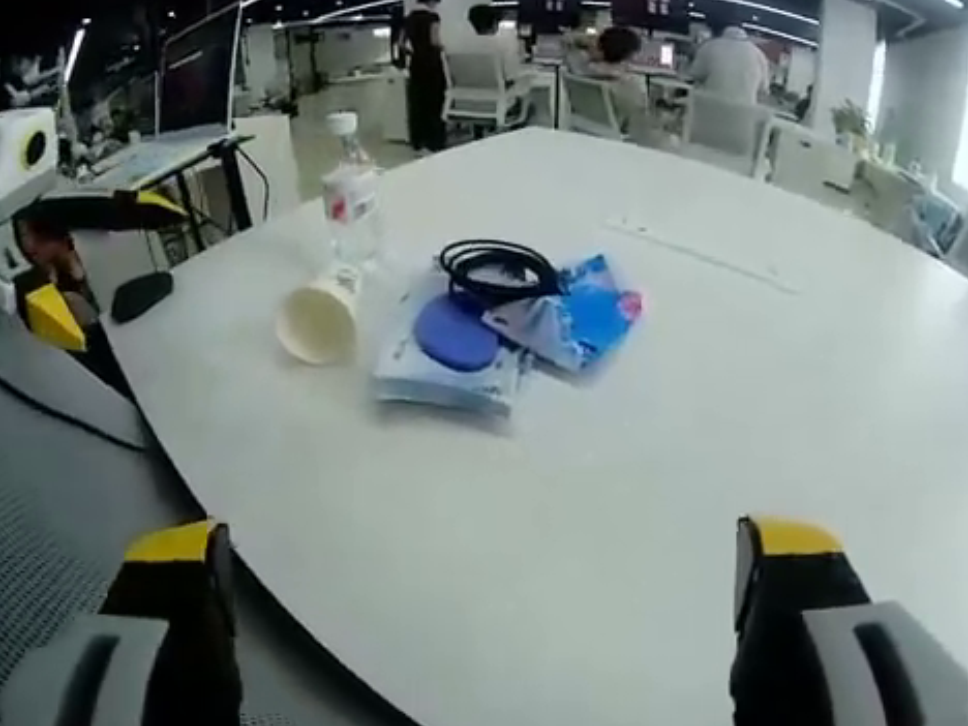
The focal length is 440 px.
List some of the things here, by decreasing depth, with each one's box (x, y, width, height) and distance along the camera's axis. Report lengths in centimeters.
1. white office chair: [445, 52, 85, 80], 273.2 cm
2. white office chair: [561, 72, 64, 69], 218.2 cm
3. white office chair: [680, 89, 94, 87], 183.1 cm
4. black computer monitor: [157, 4, 85, 128], 57.0 cm
5. black coiled cable: [438, 240, 127, 68], 44.4 cm
6. clear plastic bottle: [323, 112, 60, 155], 42.3 cm
7. purple round lid: [414, 296, 84, 76], 36.9 cm
8. blue plastic packet: [482, 254, 161, 118], 36.2 cm
9. beige paper cup: [277, 263, 85, 103], 34.1 cm

